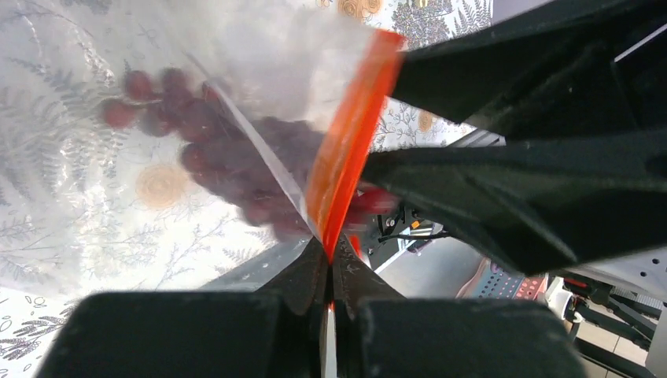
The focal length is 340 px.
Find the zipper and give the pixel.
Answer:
[350,142]

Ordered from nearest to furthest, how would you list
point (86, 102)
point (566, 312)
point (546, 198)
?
point (546, 198) → point (86, 102) → point (566, 312)

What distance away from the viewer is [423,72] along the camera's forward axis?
5.20 inches

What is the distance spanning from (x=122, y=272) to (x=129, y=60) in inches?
6.97

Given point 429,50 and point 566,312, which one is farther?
point 566,312

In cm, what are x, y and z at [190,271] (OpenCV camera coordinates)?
(-14.3, 7.8, 33.3)

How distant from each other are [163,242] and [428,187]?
27.7 cm

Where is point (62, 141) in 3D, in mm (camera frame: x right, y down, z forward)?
(-200, -38, 245)

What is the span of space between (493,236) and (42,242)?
1.000ft

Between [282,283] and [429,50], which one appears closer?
[282,283]

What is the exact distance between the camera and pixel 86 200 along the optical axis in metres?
0.263

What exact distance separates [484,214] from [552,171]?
0.115 feet

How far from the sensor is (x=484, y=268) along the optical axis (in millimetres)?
826

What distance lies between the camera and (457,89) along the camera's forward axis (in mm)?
138

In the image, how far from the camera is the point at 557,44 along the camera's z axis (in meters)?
0.117

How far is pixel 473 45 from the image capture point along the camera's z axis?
0.120 meters

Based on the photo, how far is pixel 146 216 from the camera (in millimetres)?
294

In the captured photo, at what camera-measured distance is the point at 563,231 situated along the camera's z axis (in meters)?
0.115
